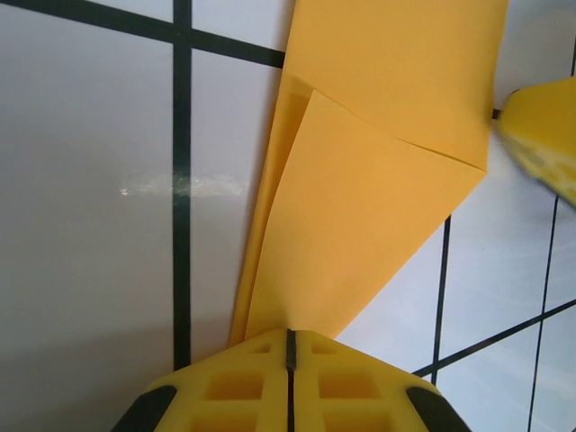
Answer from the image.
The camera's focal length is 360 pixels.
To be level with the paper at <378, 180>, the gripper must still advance 3 cm.
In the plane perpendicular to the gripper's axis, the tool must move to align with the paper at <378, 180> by 3 cm right and 3 cm up.
